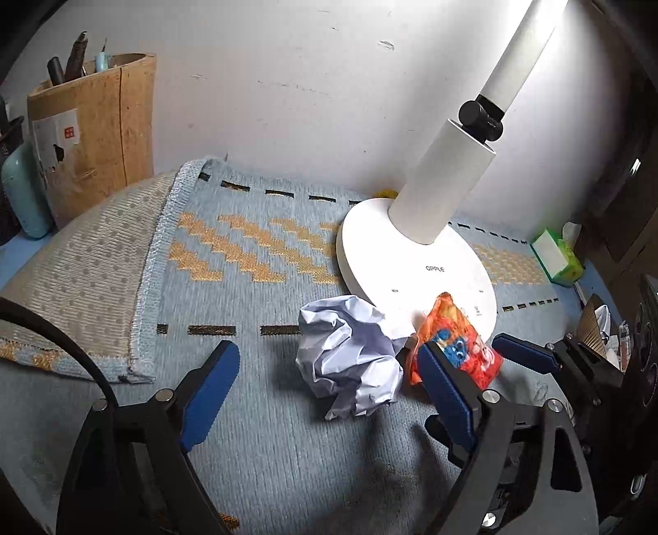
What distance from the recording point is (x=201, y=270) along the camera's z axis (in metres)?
0.140

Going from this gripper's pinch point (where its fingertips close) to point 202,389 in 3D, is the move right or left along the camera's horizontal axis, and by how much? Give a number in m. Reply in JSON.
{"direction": "left", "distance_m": 0.042}

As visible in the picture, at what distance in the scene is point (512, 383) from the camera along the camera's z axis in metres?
0.160

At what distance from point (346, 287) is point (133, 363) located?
136 millimetres

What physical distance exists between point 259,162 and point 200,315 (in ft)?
0.455

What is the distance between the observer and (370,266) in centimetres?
16.5

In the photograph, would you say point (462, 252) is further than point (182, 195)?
Yes

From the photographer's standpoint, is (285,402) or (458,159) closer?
(285,402)

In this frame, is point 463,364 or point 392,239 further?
point 392,239

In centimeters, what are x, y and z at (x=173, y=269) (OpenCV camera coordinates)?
(-9.2, -0.3, 13.3)

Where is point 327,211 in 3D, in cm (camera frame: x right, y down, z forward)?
(0.1, -5.3, 21.2)

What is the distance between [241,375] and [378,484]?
92mm

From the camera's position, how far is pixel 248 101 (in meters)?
0.152

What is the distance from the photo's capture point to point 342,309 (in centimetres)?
10.0

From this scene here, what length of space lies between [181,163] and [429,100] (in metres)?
0.222

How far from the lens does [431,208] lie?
0.179 meters

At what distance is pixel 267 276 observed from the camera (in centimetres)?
15.3

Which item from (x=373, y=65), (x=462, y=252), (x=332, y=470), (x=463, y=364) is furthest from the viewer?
(x=462, y=252)

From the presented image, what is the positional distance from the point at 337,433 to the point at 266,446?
0.036 meters

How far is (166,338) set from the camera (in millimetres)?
110

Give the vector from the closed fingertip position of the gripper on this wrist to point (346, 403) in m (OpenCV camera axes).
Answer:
(0.008, 0.018, -0.036)

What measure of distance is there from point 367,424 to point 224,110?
229 mm

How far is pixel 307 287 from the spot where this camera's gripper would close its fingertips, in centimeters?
4.0

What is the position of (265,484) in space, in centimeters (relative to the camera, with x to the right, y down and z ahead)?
(-2.7, 9.5, 8.3)

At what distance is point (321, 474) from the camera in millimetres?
93

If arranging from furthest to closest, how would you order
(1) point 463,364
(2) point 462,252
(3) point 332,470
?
(2) point 462,252
(1) point 463,364
(3) point 332,470

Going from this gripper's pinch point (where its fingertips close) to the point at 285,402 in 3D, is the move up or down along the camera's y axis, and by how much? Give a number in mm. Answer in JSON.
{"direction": "down", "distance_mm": 28}
